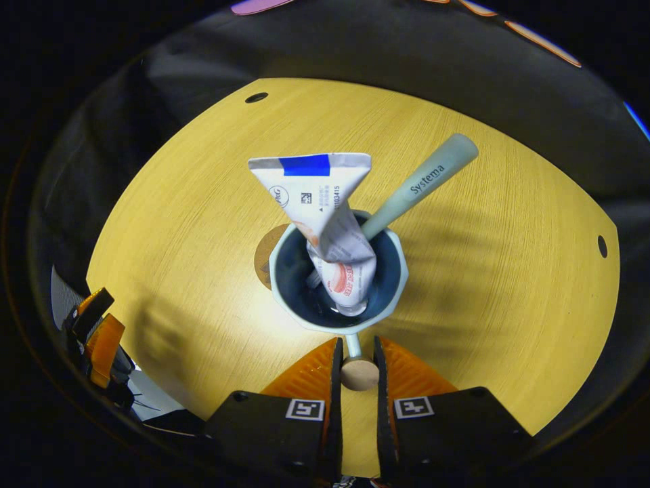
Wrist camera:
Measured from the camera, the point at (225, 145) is 31.1 cm away.
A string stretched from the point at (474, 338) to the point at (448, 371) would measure 5.0 cm.
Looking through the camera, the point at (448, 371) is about 16.6 cm away.
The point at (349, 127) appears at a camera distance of 29.2 cm.
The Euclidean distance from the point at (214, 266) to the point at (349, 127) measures 29.1 cm.
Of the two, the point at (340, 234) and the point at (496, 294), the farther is the point at (496, 294).
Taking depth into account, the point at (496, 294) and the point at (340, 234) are 21.8 cm apart.
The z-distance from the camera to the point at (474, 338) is 17.4 cm.
